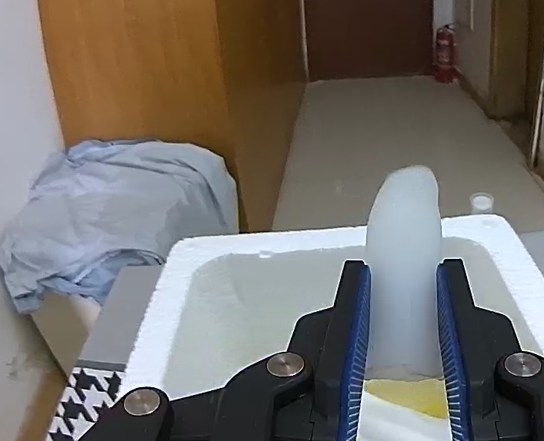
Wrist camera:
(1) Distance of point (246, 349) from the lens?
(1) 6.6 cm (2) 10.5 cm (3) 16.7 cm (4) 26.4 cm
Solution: (4) 26.4 cm
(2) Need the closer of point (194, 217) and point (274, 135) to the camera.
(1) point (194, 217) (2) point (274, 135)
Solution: (1) point (194, 217)
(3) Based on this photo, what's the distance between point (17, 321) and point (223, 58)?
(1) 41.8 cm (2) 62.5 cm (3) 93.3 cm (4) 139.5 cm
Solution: (3) 93.3 cm
